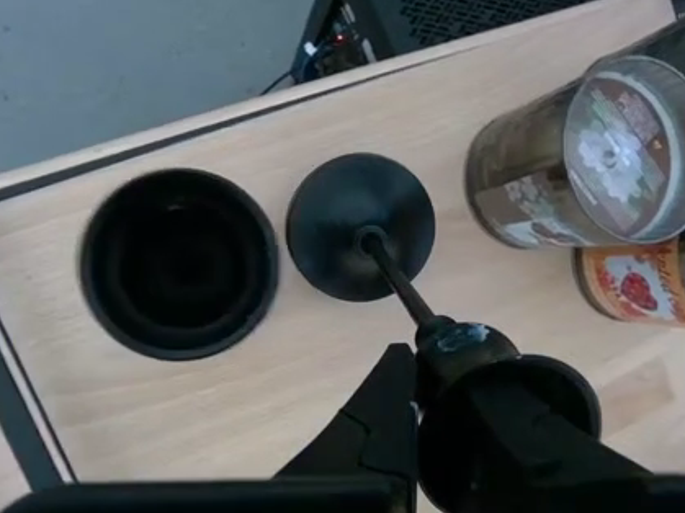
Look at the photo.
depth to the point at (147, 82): 1.179 meters
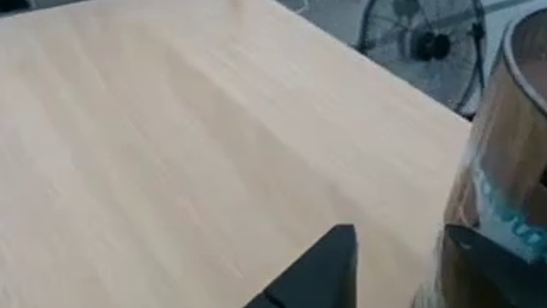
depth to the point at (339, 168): 0.202 meters
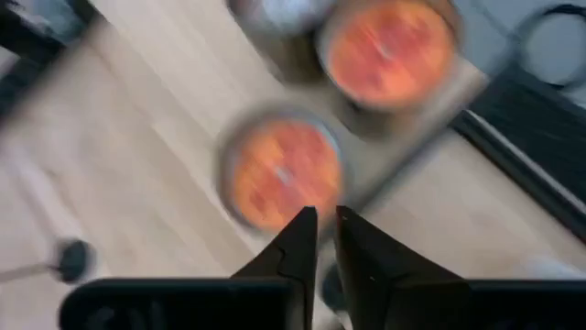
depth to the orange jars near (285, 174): 0.171 meters
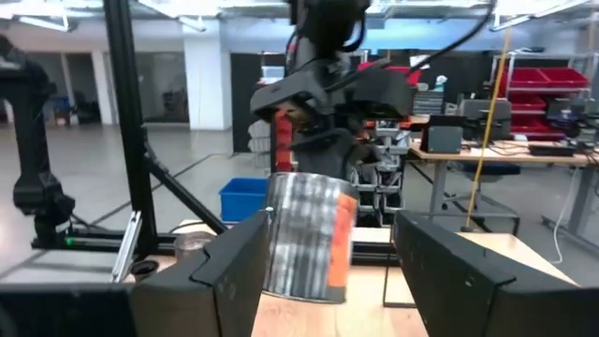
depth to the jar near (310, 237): 0.207 meters
